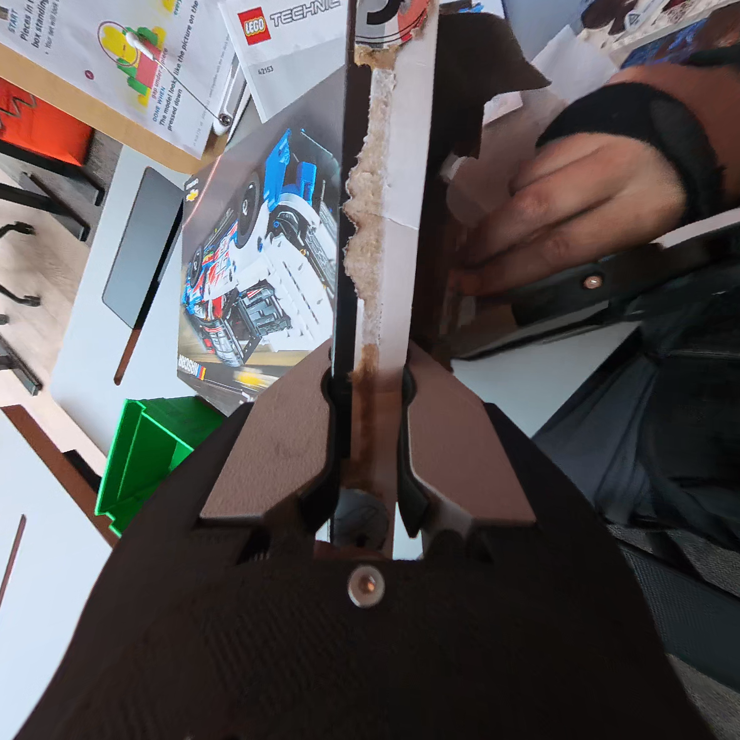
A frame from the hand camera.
> Work out how far the printed sheet located at (x=120, y=60) is from the camera's viewpoint. I need it in inches. Reply in plain English.
In camera coordinates, the printed sheet located at (x=120, y=60) has a depth of 11.9 in.
> depth from camera for the instruction booklet located at (x=288, y=44)
I need it in inches. Reply in plain English.
From the look of it, the instruction booklet located at (x=288, y=44) is 13.0 in from the camera.
> For this image, determine the depth of the surface at (x=491, y=213). I need it in inches. Reply in plain English.
The depth of the surface at (x=491, y=213) is 6.4 in.
> If I drew a straight line from the instruction booklet located at (x=288, y=44) to the lego box located at (x=264, y=272), how long would it be in inches? Reply in plain English.
As the crow flies, the instruction booklet located at (x=288, y=44) to the lego box located at (x=264, y=272) is 12.1 in.
